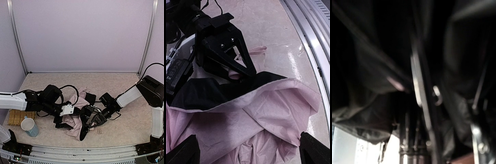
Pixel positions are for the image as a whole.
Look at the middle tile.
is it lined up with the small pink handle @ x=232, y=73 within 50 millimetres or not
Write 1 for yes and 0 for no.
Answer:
1
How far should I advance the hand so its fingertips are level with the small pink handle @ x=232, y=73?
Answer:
Along where the gripper points, the separation between its tips and the small pink handle @ x=232, y=73 is 105 millimetres.
